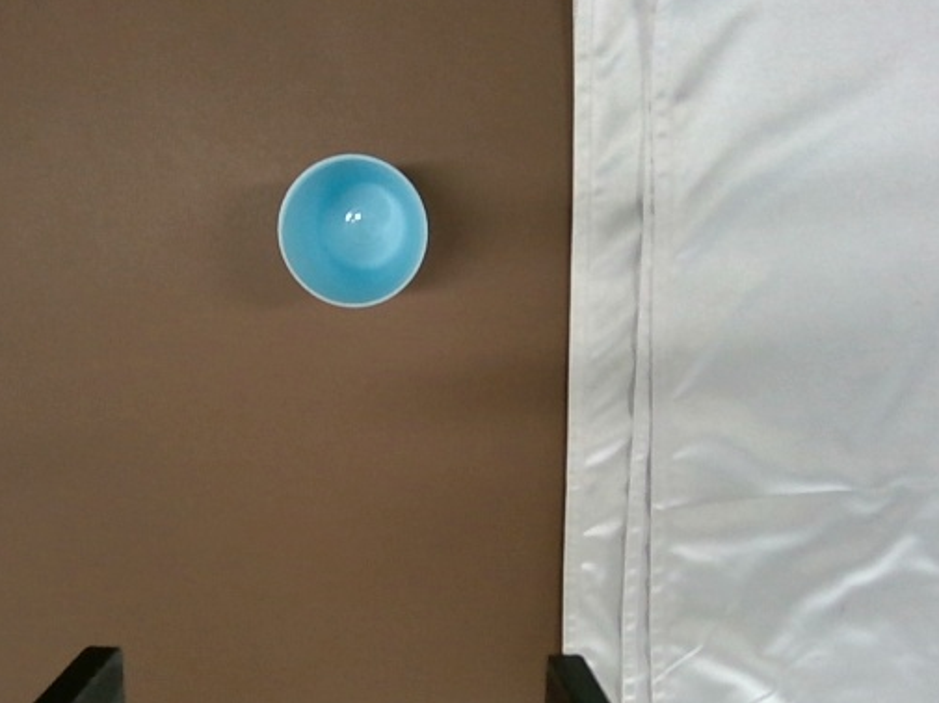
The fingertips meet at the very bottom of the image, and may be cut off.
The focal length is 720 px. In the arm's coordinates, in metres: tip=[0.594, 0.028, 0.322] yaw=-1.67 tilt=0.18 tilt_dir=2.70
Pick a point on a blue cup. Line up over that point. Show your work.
Blue cup: at (352, 229)
Where the gripper would land: (394, 386)
Gap right in the picture ~ -0.024 m
Gap up in the picture ~ 0.099 m
Picture right, in the arm's axes = (cos(yaw), sin(yaw)) = (cos(-1.67), sin(-1.67)) = (-0.099, -0.995)
Picture up, in the arm's axes = (-sin(yaw), cos(yaw)) = (0.995, -0.099)
Move = gap right * picture right + gap up * picture up = -0.024 * (-0.099, -0.995) + 0.099 * (0.995, -0.099) = (0.101, 0.014) m
New position = tip + move = (0.594, 0.028) + (0.101, 0.014) = (0.695, 0.042) m
Length of the move = sqrt(0.101**2 + 0.014**2) = 0.102 m
Already lined up (within 0.02 m)? 0.102 >= 0.02, so no
